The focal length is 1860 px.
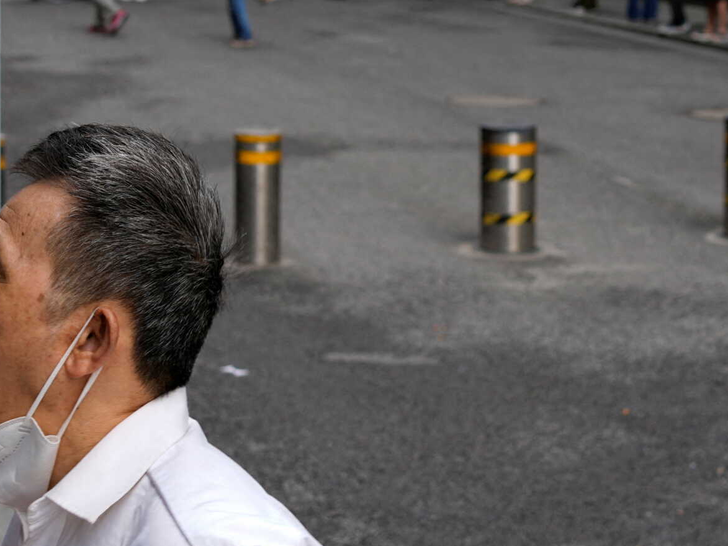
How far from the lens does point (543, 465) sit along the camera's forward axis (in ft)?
23.0

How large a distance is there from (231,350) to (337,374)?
65cm

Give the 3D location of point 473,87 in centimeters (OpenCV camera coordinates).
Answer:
(111, -188, 1874)

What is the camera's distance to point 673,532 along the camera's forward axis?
6.32m

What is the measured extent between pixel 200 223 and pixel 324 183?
10856 millimetres

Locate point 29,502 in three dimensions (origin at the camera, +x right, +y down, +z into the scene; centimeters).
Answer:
(-41, 28, 227)

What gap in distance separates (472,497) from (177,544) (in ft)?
15.2

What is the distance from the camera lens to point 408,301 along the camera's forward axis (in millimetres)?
9639

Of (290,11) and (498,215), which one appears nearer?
(498,215)

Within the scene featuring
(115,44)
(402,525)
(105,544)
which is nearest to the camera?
(105,544)

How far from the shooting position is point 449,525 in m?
6.36

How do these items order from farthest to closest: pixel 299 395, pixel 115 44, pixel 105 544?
pixel 115 44 → pixel 299 395 → pixel 105 544

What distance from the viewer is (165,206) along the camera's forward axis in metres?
2.25

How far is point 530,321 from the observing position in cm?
922

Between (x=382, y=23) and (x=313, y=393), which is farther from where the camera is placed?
(x=382, y=23)

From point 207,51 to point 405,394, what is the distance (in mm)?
13995

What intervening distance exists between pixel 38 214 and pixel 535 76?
17776 mm

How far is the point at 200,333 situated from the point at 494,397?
5.66 meters

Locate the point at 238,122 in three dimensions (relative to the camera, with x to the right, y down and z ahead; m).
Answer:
(-1.08, -1.30, 16.01)

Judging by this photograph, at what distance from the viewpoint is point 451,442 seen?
7292 millimetres

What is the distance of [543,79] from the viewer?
19.5 meters

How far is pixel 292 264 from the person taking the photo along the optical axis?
10.6 m

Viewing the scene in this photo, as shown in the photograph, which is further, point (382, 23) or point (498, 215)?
point (382, 23)
